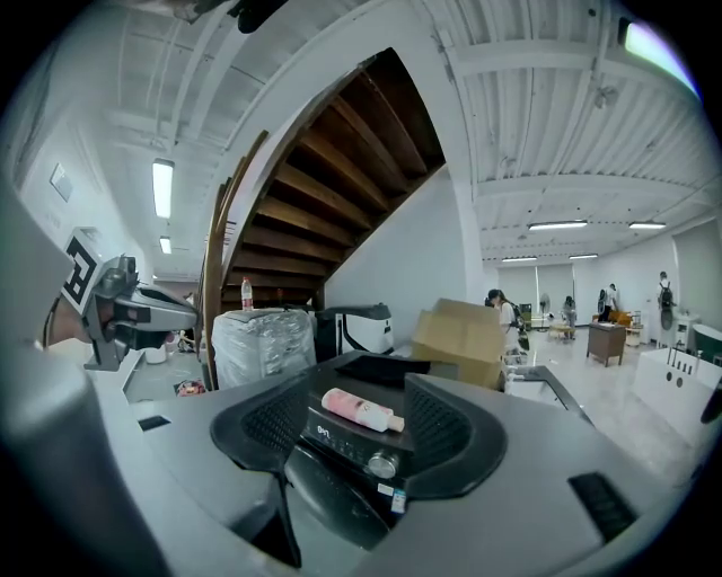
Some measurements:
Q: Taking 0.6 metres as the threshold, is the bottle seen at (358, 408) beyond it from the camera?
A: No
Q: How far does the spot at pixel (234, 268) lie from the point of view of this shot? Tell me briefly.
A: From the viewpoint of this photo, the spot at pixel (234, 268) is 1.4 metres away.
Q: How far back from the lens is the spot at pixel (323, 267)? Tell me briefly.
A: The z-distance from the camera to the spot at pixel (323, 267) is 2.1 metres.
